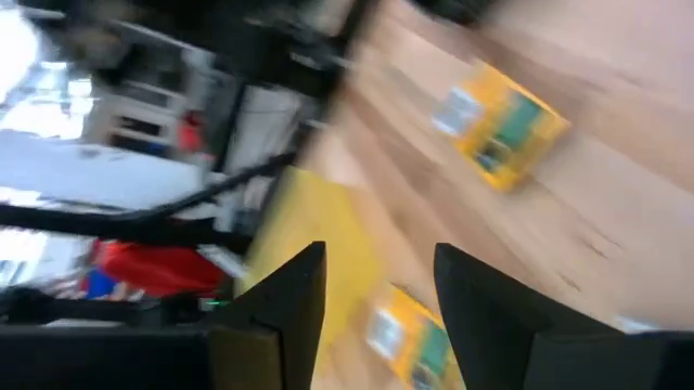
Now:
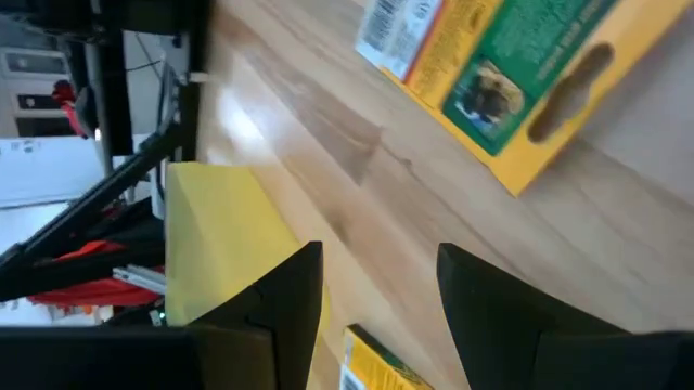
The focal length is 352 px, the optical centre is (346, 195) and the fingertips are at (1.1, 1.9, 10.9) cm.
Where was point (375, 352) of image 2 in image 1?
[417, 304]
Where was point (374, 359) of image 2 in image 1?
[415, 309]
